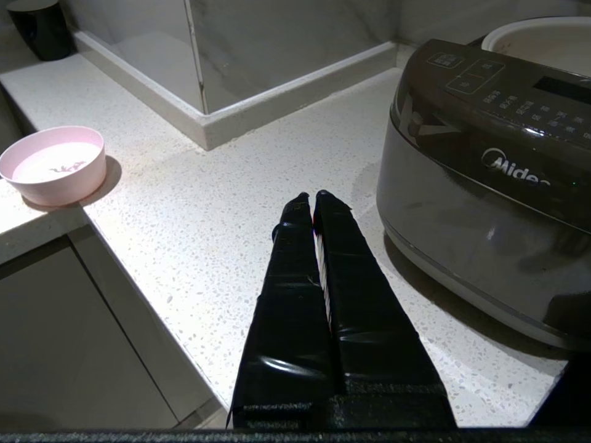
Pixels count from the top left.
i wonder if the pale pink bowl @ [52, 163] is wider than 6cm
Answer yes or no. yes
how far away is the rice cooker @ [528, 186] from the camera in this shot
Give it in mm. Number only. 223
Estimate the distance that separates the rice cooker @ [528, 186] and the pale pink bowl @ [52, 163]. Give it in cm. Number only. 51.8
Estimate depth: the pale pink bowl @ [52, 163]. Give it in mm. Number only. 501
